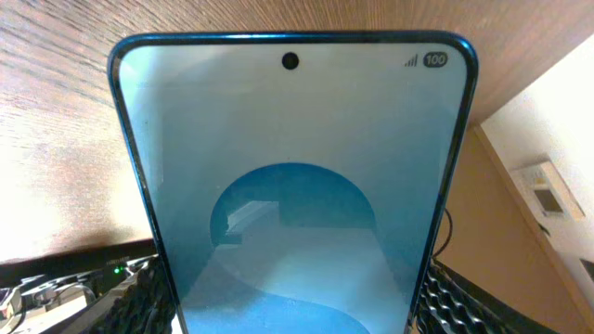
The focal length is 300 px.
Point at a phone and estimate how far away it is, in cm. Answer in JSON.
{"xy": [293, 128], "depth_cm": 6.7}
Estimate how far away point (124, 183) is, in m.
0.24
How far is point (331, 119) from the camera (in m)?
0.07
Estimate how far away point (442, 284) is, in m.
0.08
